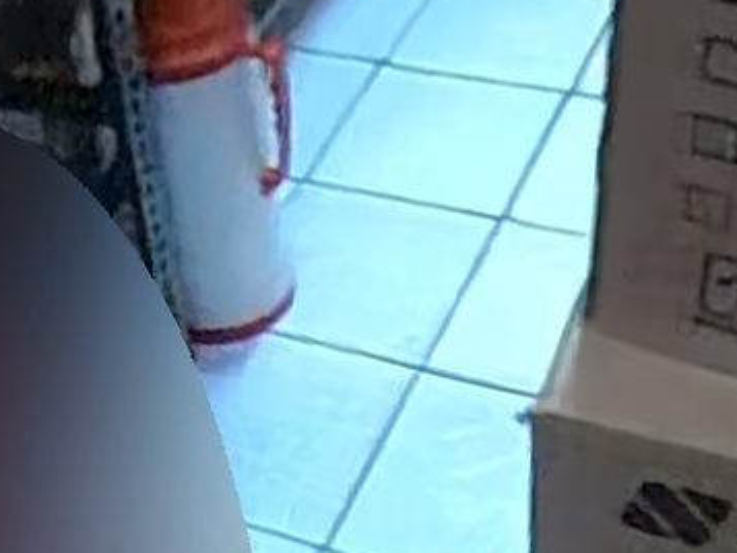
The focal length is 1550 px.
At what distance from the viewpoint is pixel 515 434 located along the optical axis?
1186 millimetres

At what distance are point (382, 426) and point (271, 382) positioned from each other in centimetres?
11.2

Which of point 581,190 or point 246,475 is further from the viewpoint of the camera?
point 581,190

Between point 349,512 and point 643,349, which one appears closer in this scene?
point 643,349

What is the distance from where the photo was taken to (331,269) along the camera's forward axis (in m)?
1.39

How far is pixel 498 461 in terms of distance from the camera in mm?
1177

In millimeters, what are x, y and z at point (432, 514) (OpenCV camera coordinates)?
(48, 180, 1165)

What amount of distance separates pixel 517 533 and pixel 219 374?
12.53 inches

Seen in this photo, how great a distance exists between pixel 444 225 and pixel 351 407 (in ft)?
0.70

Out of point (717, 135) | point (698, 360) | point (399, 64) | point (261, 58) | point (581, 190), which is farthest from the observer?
point (399, 64)

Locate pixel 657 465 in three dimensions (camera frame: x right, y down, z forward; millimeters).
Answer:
(138, 90, 745)

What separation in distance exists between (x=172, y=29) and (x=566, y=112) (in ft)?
1.51

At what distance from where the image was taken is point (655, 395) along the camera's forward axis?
79.6 cm

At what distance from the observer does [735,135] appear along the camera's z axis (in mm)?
659

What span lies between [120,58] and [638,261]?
50.5cm

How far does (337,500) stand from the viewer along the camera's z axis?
118.2cm

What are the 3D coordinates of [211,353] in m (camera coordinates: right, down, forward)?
(-0.136, 0.067, 1.338)

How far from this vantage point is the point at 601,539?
0.79 m

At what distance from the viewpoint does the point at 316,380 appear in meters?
1.31

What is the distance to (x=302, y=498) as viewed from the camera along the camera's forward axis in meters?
1.18

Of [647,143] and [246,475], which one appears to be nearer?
[647,143]

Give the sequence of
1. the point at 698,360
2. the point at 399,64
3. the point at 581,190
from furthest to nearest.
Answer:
the point at 399,64, the point at 581,190, the point at 698,360

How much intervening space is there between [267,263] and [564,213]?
27.7cm
